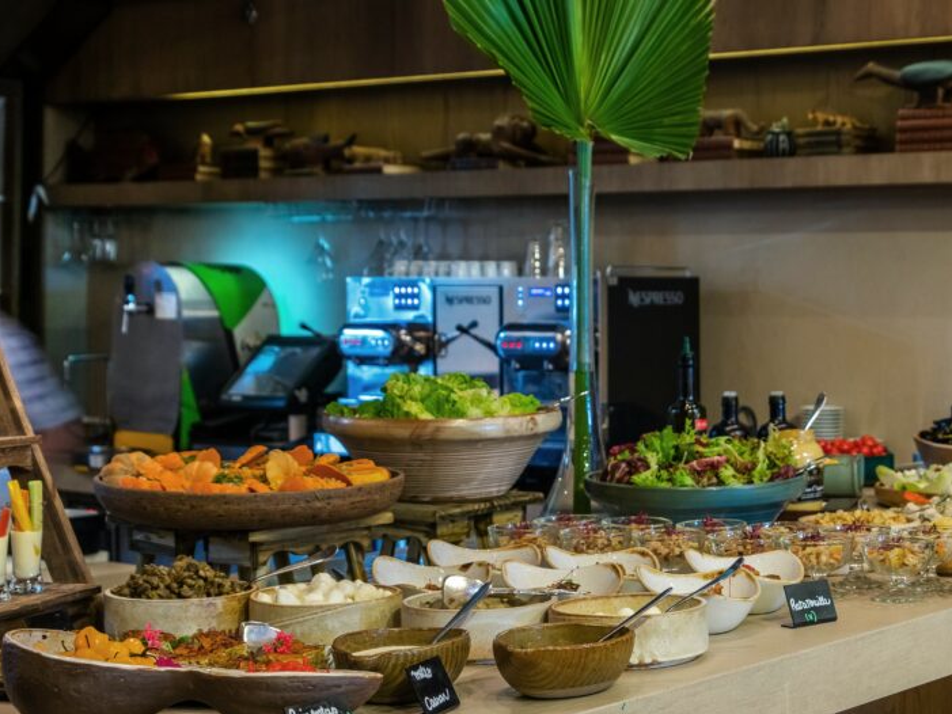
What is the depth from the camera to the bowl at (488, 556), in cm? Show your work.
Opposite edges: (426, 552), (541, 559)
Actual size across the line of sight: about 17.3 cm
Apparent size = sqrt((541 - 426)^2 + (559 - 552)^2) = 115 px
Focal length: about 1780 px
Distance = focal length * actual size / apparent size = 1780 * 17.3 / 115 = 267.8 cm
